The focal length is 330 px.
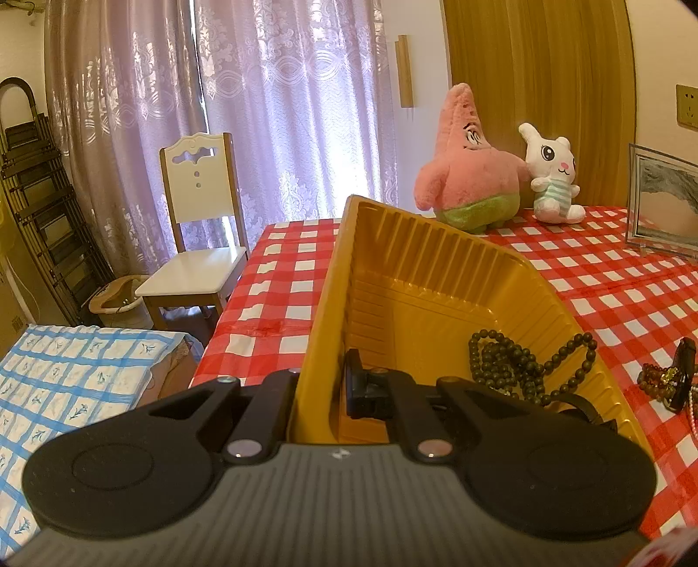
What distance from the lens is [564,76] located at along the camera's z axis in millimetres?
427

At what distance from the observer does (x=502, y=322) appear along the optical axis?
0.278m

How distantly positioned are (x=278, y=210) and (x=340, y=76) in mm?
647

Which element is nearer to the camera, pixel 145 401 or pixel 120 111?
pixel 145 401

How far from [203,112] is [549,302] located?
56.31 inches

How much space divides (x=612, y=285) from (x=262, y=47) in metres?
1.385

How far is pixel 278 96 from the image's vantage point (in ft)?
3.883

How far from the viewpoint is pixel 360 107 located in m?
1.200

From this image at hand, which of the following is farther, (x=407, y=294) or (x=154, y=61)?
(x=154, y=61)

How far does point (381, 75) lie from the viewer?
3.706 ft

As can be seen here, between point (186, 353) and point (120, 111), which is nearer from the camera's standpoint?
point (186, 353)

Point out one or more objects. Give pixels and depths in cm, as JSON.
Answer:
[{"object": "white chair", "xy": [199, 227], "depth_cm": 141.7}]

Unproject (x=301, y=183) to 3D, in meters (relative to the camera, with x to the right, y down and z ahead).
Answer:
(-0.168, -0.402, 1.361)

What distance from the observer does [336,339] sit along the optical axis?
0.131 meters

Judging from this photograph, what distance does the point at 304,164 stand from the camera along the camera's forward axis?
4.349ft

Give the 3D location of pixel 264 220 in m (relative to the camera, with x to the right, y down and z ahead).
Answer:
(-0.342, -0.256, 1.434)

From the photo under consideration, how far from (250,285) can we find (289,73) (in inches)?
44.46

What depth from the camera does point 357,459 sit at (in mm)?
56
